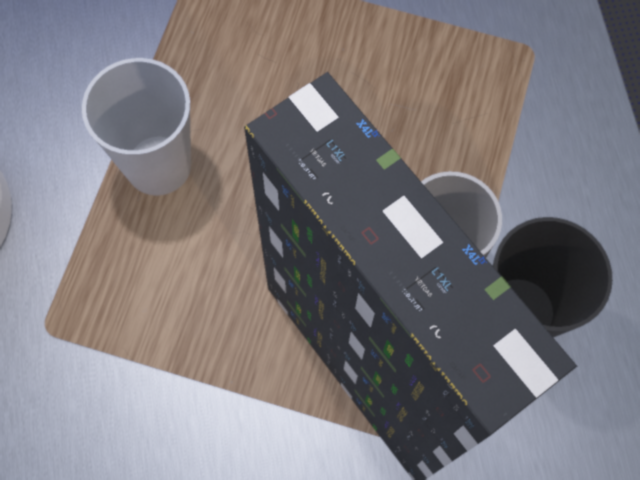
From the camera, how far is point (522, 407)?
16.56 inches

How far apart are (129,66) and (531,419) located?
0.416 meters

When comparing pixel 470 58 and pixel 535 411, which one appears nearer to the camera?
pixel 535 411

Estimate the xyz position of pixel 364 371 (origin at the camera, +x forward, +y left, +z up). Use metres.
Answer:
(0.595, -0.029, -0.086)

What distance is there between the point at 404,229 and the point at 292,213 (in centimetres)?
7.2

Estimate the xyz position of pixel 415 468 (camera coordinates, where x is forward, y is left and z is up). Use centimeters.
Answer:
(65.5, -6.9, -16.4)

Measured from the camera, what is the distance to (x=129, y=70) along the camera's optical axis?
702 millimetres

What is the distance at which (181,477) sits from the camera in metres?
0.700

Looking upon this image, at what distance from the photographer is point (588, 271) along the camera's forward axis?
0.675 m

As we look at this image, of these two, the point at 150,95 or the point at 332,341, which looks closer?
the point at 332,341

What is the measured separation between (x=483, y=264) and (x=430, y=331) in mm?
43

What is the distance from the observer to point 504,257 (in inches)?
27.11

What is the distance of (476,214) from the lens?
27.68 inches

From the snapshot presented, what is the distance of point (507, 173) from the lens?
2.586 feet

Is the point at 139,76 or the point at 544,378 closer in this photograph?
the point at 544,378

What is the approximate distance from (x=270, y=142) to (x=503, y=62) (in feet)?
1.383

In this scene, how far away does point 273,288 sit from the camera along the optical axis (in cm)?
71.9
